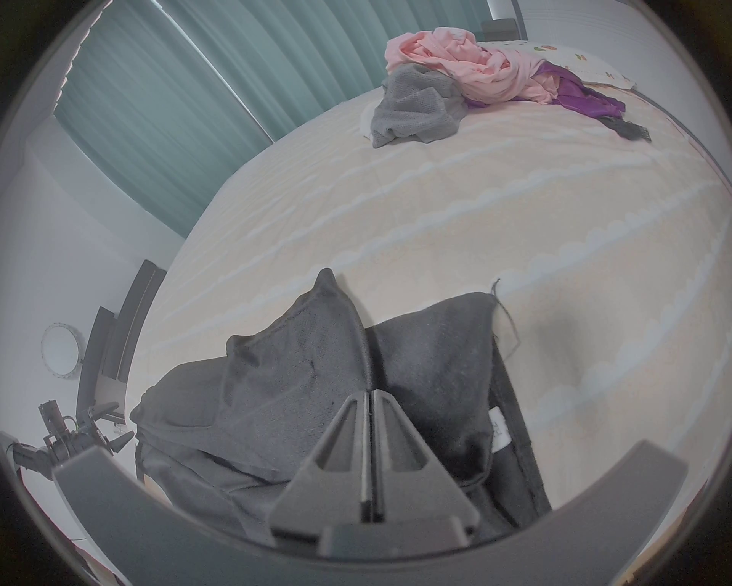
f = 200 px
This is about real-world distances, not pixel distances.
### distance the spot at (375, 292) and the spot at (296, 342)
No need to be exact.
around 71 millimetres

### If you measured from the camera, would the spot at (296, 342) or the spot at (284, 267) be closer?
the spot at (296, 342)

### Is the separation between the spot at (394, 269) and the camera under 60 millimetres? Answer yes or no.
no

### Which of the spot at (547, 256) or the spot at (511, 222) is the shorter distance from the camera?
the spot at (547, 256)

